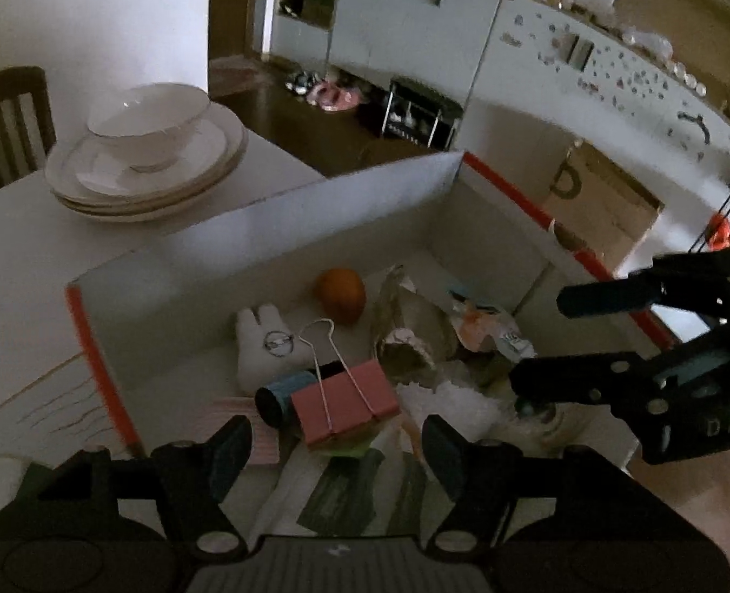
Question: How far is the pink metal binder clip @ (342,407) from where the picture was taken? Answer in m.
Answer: That's 0.201 metres.

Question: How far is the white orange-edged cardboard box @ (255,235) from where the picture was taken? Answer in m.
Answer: That's 0.216 metres.

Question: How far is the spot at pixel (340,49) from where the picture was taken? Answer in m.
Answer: That's 2.137 metres.

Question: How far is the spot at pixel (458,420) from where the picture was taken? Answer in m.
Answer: That's 0.212 metres.

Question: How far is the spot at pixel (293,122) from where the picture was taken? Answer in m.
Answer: That's 2.032 metres.

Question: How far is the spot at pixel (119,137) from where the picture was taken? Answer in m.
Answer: That's 0.262 metres.

